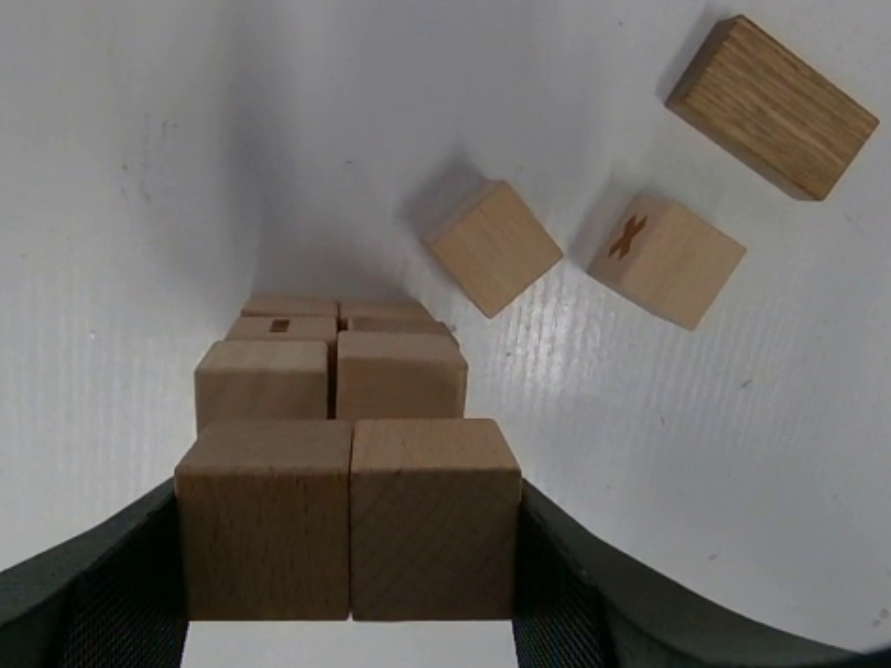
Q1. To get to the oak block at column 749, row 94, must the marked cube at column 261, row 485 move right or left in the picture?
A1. right

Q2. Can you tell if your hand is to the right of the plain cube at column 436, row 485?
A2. no

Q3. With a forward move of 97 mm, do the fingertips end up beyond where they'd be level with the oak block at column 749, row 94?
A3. no

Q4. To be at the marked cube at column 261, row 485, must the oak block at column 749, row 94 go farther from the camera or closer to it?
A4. closer

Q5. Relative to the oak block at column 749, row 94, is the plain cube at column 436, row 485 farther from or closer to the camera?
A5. closer

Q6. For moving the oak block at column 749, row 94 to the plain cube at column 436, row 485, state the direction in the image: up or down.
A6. down

